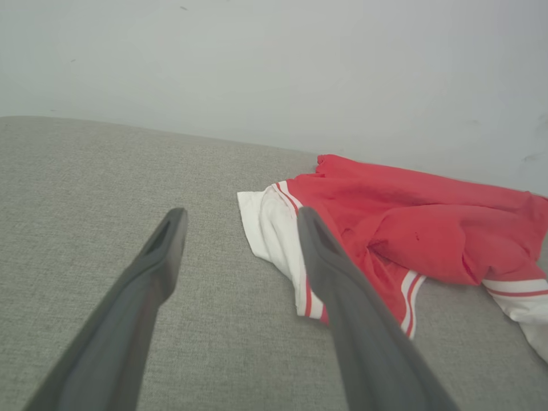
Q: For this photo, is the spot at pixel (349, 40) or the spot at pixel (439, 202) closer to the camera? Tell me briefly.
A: Looks like the spot at pixel (439, 202).
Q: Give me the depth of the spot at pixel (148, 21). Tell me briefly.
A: I'd say 0.468 m.
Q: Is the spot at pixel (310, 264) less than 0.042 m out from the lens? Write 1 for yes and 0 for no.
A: 0
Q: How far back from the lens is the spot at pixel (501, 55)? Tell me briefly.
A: About 0.565 m from the camera.
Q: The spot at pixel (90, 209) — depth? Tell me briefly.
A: I'd estimate 0.246 m.
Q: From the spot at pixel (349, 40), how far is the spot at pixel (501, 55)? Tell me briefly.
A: They're about 0.318 m apart.
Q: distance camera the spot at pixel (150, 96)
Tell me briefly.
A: It's about 0.545 m away.
